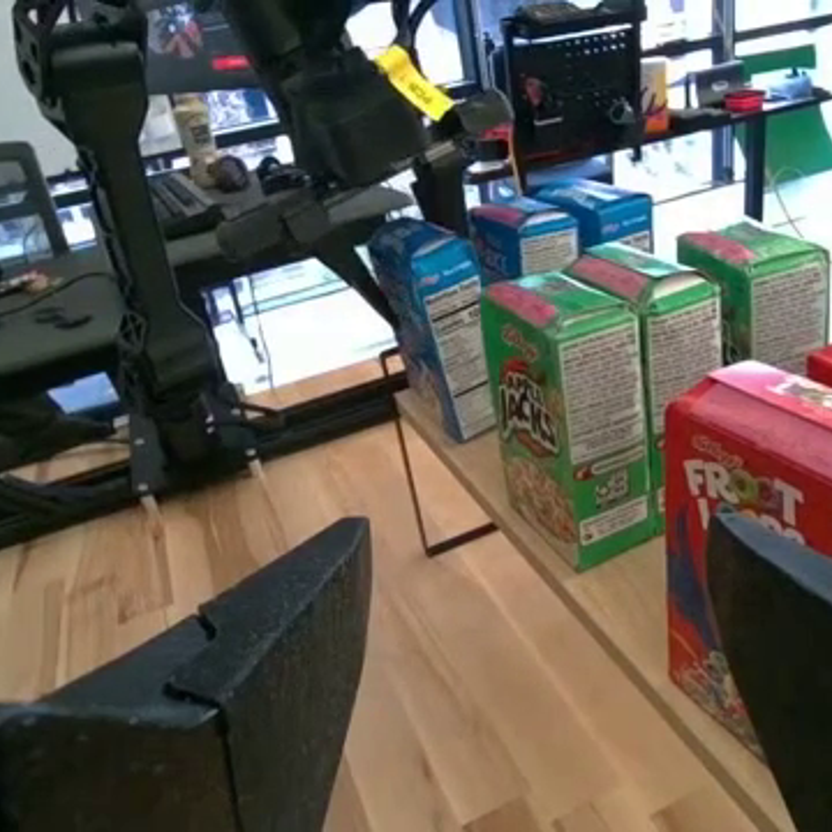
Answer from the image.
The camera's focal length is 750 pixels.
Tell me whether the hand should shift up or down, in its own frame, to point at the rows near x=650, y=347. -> down
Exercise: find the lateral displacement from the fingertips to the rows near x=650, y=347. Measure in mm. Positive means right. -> +62
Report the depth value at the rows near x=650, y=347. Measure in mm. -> 317
